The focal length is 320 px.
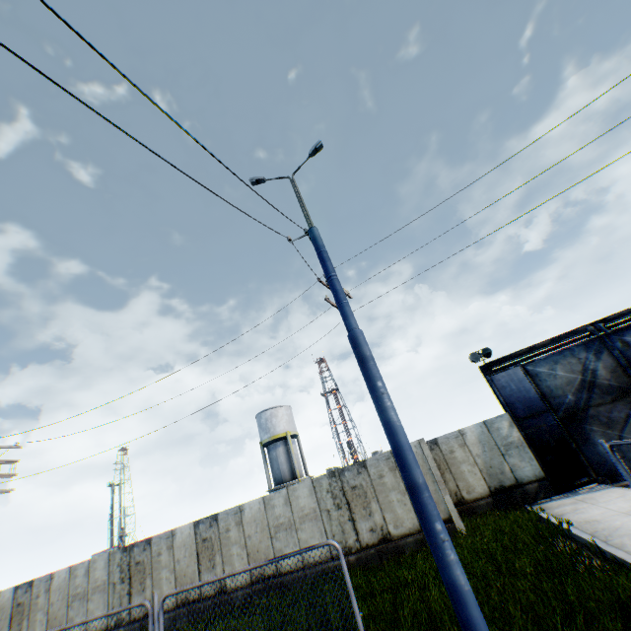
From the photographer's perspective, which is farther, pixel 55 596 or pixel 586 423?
pixel 55 596

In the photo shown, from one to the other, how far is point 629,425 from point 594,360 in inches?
116

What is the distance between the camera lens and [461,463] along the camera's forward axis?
14945mm

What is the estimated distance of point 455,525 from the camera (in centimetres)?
1148

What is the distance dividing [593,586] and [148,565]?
16.9 meters

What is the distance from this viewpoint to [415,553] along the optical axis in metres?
11.2

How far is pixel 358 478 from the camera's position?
43.2ft

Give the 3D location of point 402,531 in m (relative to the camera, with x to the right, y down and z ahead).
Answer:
(3.31, 8.20, 11.96)

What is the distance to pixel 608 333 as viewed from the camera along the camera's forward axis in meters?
15.2

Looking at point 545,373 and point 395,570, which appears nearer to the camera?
point 395,570

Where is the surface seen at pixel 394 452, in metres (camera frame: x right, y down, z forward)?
(1.18, 2.03, 4.68)

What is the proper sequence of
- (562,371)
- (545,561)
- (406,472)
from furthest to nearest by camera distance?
(562,371) > (545,561) > (406,472)

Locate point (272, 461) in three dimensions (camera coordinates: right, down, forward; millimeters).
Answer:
(-4431, 15126, 32594)

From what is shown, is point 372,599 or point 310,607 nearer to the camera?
point 372,599

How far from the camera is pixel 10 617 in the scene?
15.8 m

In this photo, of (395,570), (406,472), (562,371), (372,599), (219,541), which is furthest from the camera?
(562,371)

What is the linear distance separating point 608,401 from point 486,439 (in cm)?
549

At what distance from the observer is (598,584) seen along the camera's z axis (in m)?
5.86

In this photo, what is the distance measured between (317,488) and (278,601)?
12.7 feet

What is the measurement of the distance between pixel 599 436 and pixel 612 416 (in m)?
1.07

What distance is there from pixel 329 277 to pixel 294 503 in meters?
11.6

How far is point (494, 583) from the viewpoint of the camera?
22.2 feet

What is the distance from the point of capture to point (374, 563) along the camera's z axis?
1184cm
